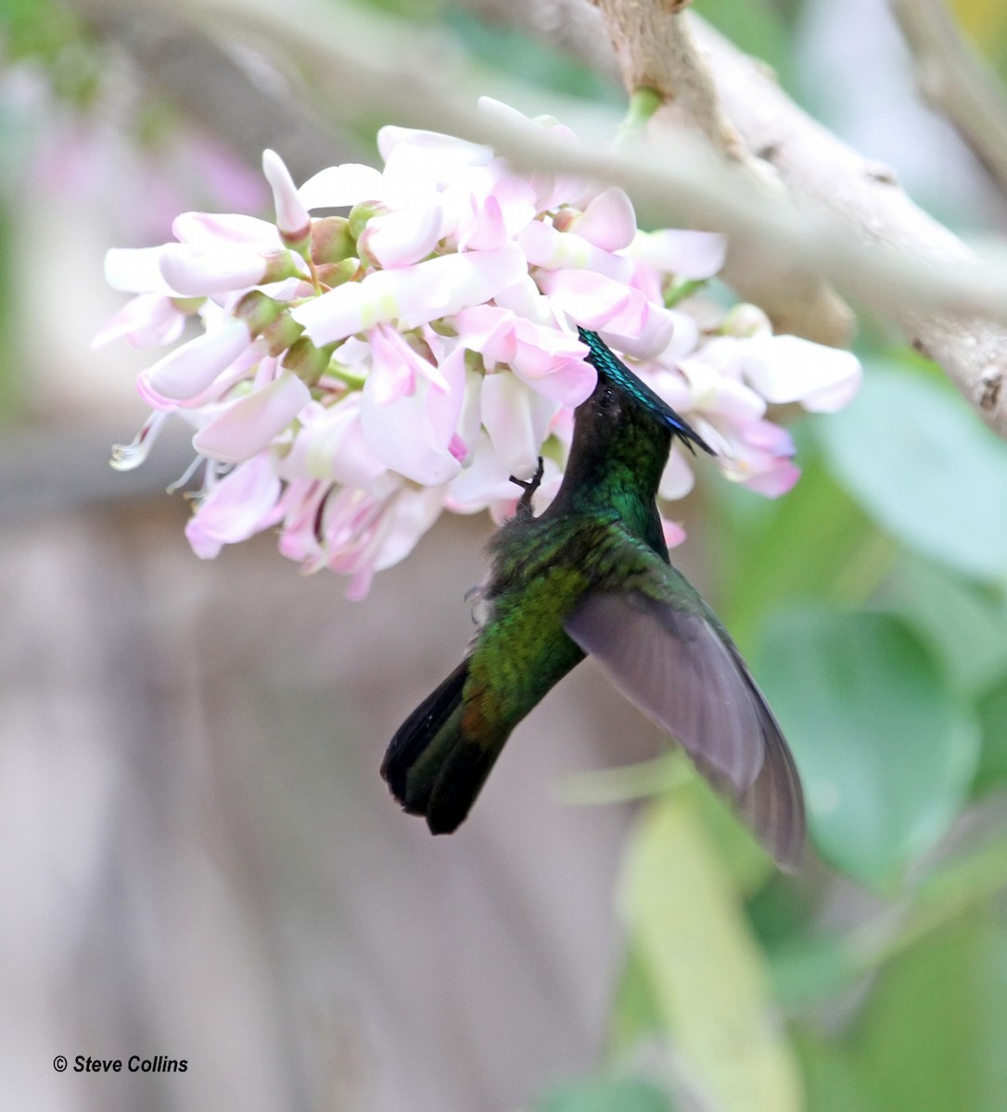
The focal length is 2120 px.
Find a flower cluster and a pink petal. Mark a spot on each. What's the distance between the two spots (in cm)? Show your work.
Flower cluster: pixel (435, 347), depth ~ 22.4 cm
Pink petal: pixel (412, 293), depth ~ 21.5 cm
Difference across the image ~ 0.5 cm
Depth difference = 22.4 - 21.5 = 0.9 cm
Distance = sqrt(difference across the image**2 + depth difference**2) = sqrt(0.5**2 + 0.9**2) = 1.0 cm
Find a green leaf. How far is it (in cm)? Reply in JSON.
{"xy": [869, 736], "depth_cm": 33.6}
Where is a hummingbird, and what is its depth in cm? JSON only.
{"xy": [607, 622], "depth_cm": 24.6}
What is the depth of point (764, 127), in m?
0.266
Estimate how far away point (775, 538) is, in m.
0.403
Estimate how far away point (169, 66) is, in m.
0.369
